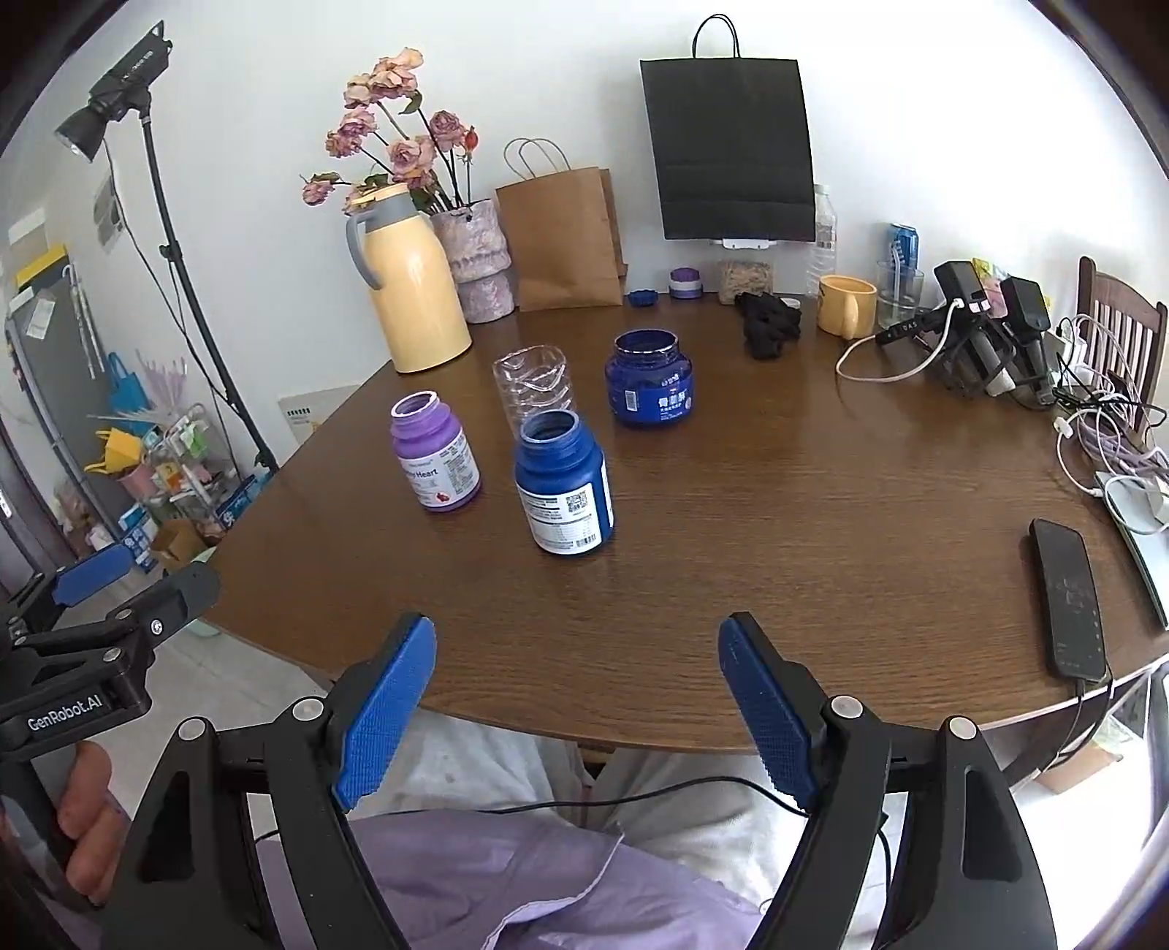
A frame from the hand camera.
<question>What gripper opening do I need for the tall blue bottle located at (563, 487), in centimetres?</question>
<answer>6.2 cm</answer>
<question>What gripper opening do I need for the squat blue jar located at (649, 381), in centimetres?</question>
<answer>8.3 cm</answer>
<question>The tall blue bottle located at (563, 487) and the mug located at (846, 304): distance, in centimetres?</question>
<answer>51.5 cm</answer>
<question>Can you estimate how long the tall blue bottle located at (563, 487) is, in centimetres?</question>
<answer>10.8 cm</answer>
<question>For this image, determine the depth of the squat blue jar located at (649, 381). Give it in centimetres.</question>
<answer>40.7 cm</answer>
<question>Which is nearest the camera out of the tall blue bottle located at (563, 487) and the mug located at (846, 304)?</question>
<answer>the tall blue bottle</answer>
